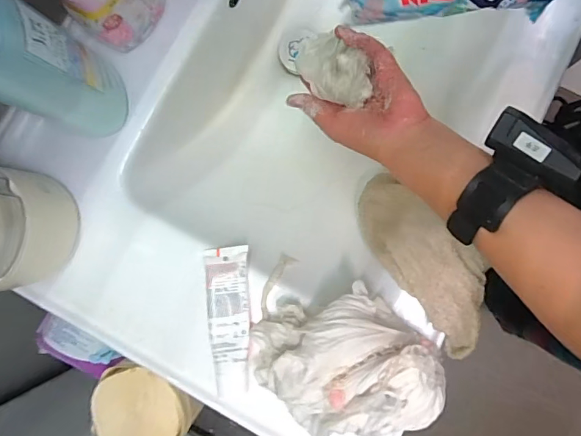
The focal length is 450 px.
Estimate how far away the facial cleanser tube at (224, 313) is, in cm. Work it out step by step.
Edges: (225, 246), (234, 400)
Real span ≈ 15.1 cm
Span in the image = √((234 - 225)² + (400 - 246)²) = 154 px
Depth = focal length × real span / span in the image = 450 × 15.1 / 154 = 44.1 cm
